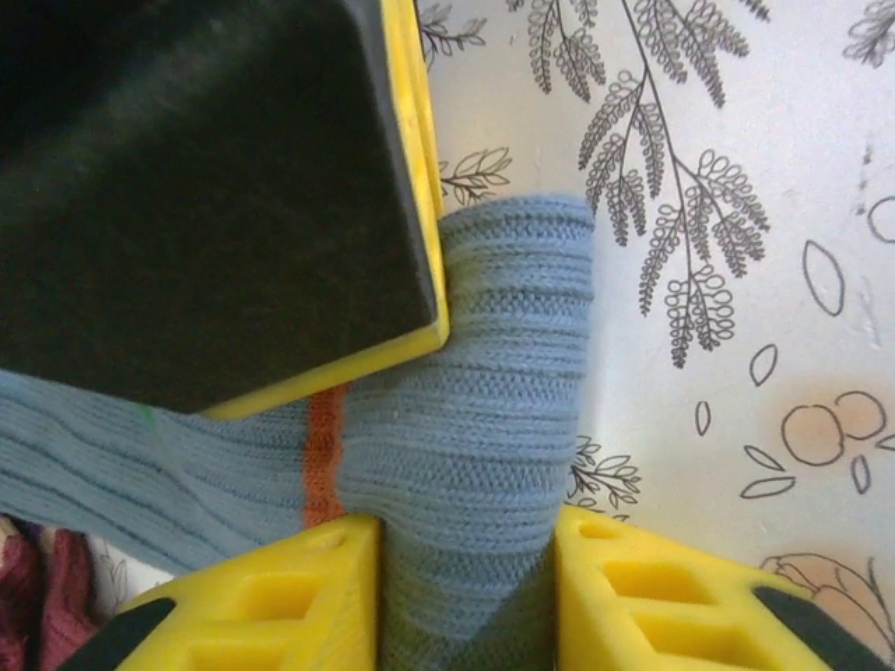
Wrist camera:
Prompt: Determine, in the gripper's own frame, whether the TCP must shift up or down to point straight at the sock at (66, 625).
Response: down

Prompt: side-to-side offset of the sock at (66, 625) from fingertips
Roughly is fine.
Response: left by 4 in

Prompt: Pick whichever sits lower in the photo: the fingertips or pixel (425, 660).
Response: pixel (425, 660)

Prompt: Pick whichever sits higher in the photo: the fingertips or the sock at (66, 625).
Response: the fingertips

